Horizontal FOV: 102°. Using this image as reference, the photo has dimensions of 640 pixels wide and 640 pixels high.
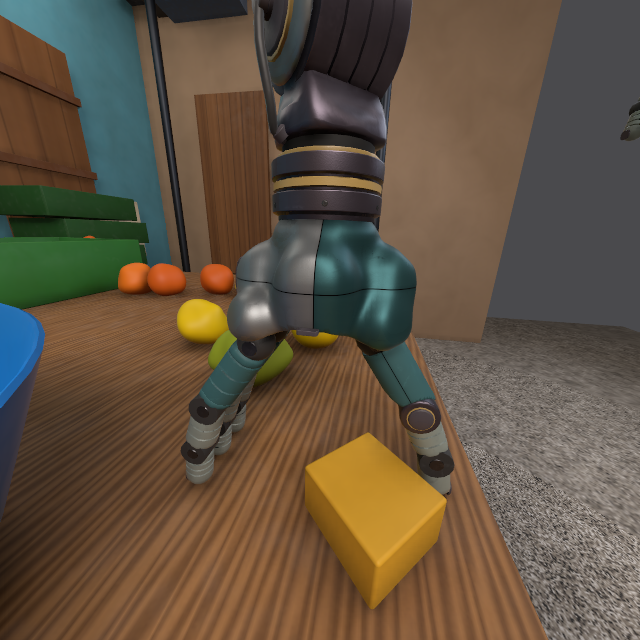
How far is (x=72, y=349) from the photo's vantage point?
553 millimetres

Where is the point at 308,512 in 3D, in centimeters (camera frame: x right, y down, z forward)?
(-1.1, 18.0, 24.2)

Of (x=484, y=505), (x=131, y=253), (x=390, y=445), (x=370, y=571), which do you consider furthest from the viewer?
(x=131, y=253)

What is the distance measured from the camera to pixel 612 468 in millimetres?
1259

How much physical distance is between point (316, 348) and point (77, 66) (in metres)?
3.021

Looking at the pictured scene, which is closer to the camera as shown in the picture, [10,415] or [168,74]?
[10,415]

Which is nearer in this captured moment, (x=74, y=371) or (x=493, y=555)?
(x=493, y=555)

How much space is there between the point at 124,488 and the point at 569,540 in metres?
1.459

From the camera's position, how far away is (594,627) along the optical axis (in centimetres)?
74.0

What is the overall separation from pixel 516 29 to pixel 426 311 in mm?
2261

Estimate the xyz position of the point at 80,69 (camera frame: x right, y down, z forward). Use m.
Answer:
(-1.827, -1.911, 1.979)

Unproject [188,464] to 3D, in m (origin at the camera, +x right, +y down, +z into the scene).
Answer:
(-0.128, 0.141, 0.253)

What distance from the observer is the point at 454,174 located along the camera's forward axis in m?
2.302

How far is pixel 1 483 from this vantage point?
12.7 cm

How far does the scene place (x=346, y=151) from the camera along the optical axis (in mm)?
157

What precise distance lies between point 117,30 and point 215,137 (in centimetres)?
106.5

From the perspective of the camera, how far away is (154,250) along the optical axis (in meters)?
2.799

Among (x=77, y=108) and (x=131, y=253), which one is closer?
(x=131, y=253)

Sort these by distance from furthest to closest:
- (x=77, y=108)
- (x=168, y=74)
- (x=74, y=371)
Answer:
(x=168, y=74)
(x=77, y=108)
(x=74, y=371)

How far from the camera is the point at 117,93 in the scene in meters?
2.272

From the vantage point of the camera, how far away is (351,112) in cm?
16.0

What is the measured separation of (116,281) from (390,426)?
1255mm

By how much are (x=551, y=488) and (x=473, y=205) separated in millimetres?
2179
